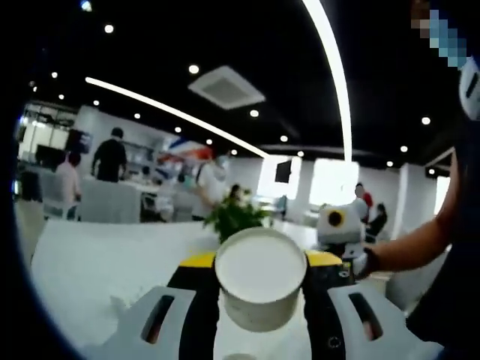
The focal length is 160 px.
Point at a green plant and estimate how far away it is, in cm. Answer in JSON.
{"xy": [232, 217], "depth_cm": 74.7}
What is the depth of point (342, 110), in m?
2.054
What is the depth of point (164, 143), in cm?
469.4
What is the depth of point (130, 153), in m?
3.650
